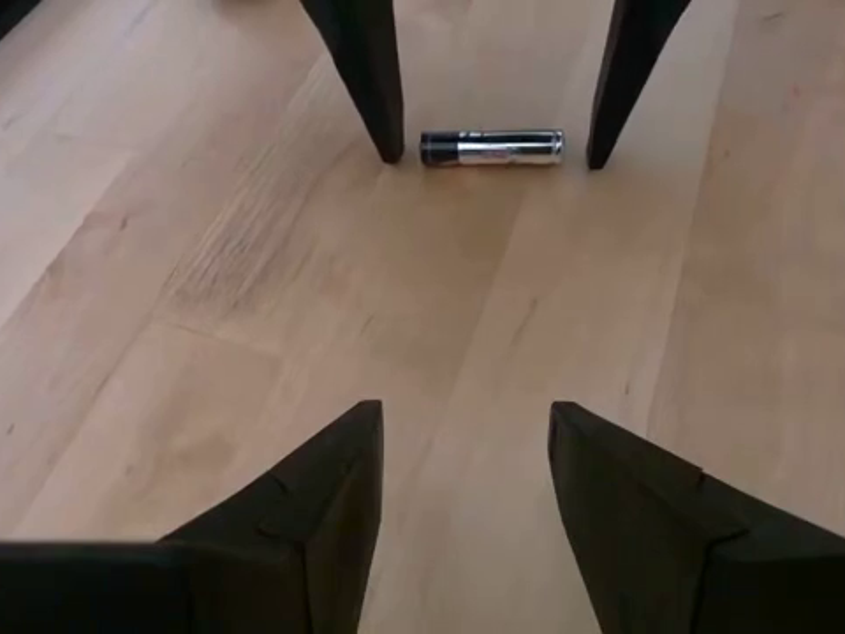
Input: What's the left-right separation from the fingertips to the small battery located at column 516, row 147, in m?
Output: Right by 0.017 metres
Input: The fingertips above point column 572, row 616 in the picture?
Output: Yes
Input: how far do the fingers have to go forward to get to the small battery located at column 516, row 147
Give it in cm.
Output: 8.2 centimetres
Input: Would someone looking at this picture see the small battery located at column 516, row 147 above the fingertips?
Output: Yes
